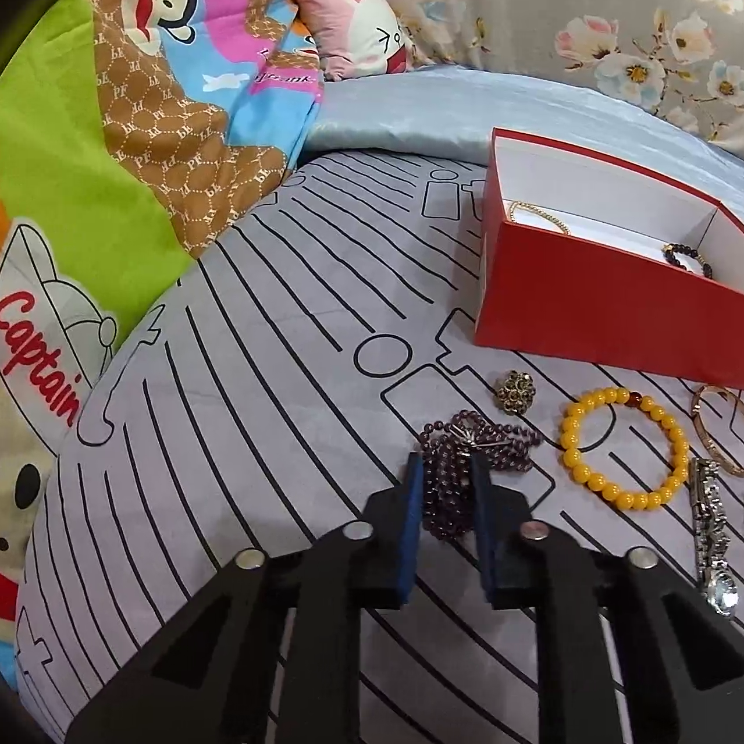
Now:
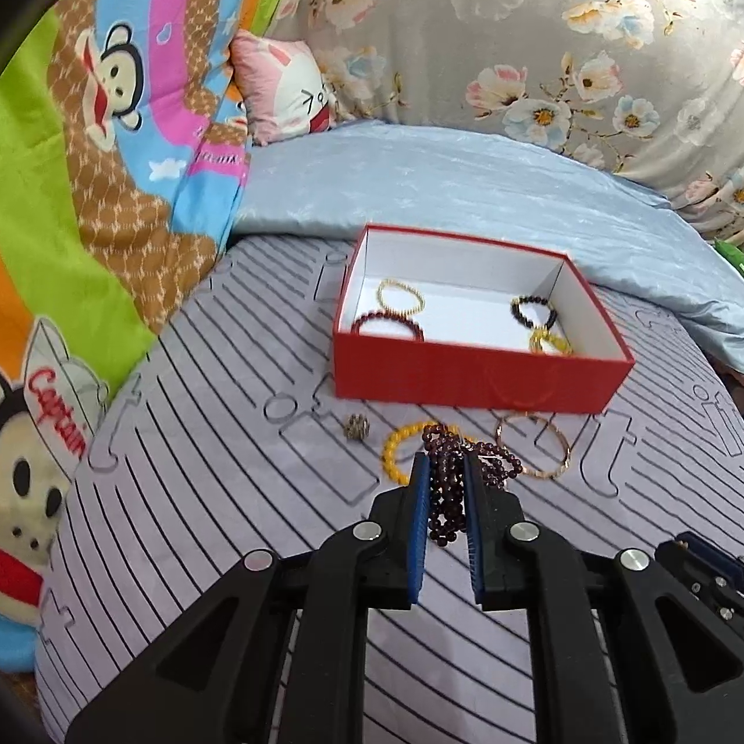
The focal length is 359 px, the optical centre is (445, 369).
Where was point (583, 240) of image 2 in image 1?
hidden
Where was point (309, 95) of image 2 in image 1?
[385, 33]
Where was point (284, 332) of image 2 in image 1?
[384, 250]
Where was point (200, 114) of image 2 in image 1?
[264, 38]
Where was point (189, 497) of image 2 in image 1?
[217, 502]
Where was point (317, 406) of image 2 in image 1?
[445, 355]
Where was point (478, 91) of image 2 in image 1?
[568, 41]
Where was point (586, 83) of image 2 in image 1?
[680, 43]
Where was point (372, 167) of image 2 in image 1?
[468, 98]
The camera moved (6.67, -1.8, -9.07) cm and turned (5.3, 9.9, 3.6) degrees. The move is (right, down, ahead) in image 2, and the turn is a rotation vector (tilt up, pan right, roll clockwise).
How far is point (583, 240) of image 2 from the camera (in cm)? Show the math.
Same point in image 1: hidden, so can't triangulate
Depth by eye ~ 52.4 cm
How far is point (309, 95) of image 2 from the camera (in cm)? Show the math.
Same point in image 1: (385, 33)
Lens distortion: too large to triangulate
Depth by eye ~ 71.1 cm
